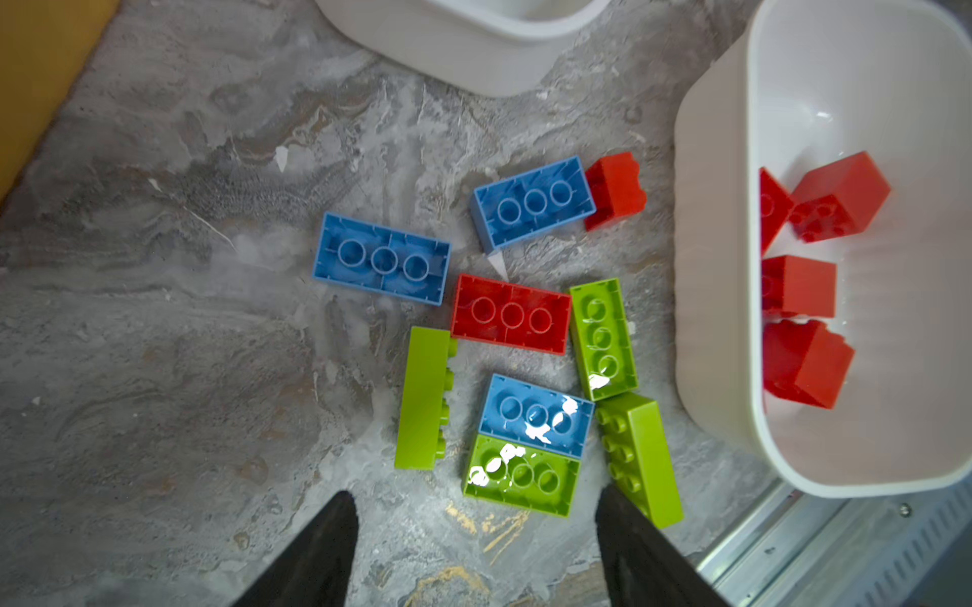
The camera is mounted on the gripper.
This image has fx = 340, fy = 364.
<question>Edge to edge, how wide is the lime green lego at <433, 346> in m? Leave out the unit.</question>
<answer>0.02</answer>
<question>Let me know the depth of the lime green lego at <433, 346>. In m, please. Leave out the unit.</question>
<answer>0.17</answer>
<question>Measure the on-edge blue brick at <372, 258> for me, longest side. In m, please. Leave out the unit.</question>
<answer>0.07</answer>
